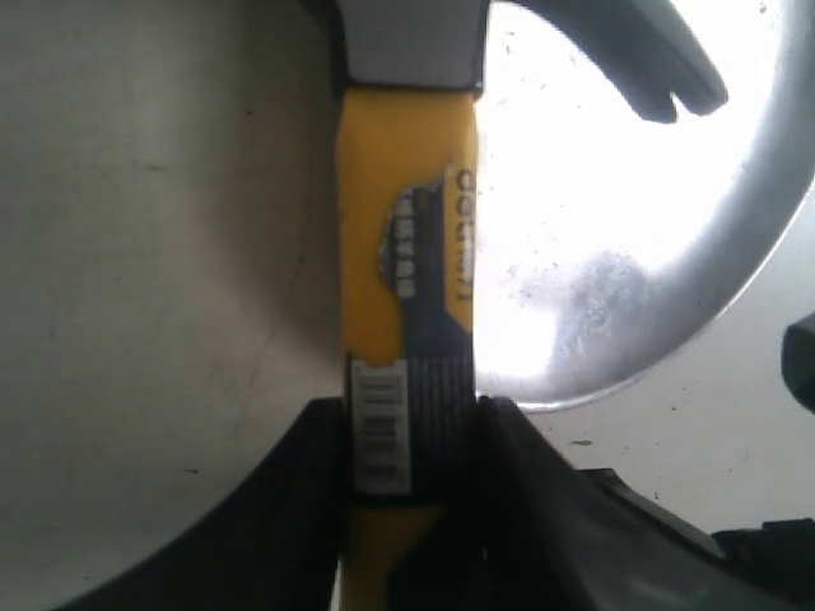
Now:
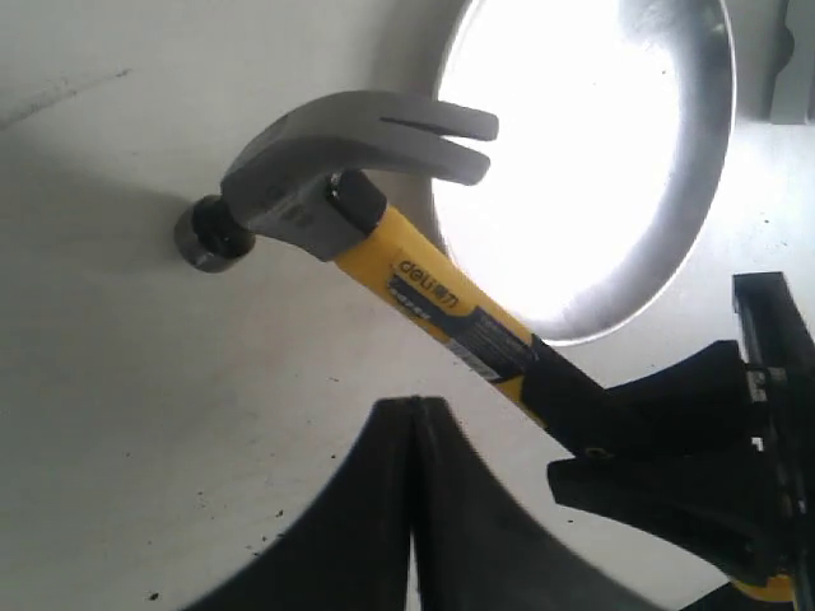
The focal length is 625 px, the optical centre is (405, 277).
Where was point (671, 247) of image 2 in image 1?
[727, 270]
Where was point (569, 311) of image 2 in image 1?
[571, 359]
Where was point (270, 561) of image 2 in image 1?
on the gripper
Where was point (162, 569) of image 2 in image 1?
out of view
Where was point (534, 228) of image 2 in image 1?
[531, 245]
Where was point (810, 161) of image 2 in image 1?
out of view
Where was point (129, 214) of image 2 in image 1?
out of view
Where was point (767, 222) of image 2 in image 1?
out of view
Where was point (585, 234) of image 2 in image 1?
[607, 252]
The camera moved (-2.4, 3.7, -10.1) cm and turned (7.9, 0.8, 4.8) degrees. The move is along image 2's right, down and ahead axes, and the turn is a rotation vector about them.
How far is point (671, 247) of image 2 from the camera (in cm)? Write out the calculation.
Match in image 1: (727, 270)
Lens distortion: small
Without the rotation = (727, 270) rotated by (-7.9, -0.8, -4.8) degrees = (720, 330)
Parallax in y = 330 - 247 = 83 px
Pixels from centre = 330 - 277 = 53 px
Depth = (focal length · move down - pixels from centre · move ahead) / parallax = (625 · 3.7 - 53 · (-10.1)) / 83 = (2312.5 - (-535.3)) / 83 = 2847.8 / 83 = 34.3 cm
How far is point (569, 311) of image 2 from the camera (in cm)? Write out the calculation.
Match in image 1: (571, 359)
Lens distortion: small
Without the rotation = (571, 359) rotated by (-7.9, -0.8, -4.8) degrees = (576, 434)
Parallax in y = 434 - 311 = 123 px
Pixels from centre = 434 - 277 = 157 px
Depth = (focal length · move down - pixels from centre · move ahead) / parallax = (625 · 3.7 - 157 · (-10.1)) / 123 = (2312.5 - (-1585.7)) / 123 = 3898.2 / 123 = 31.7 cm
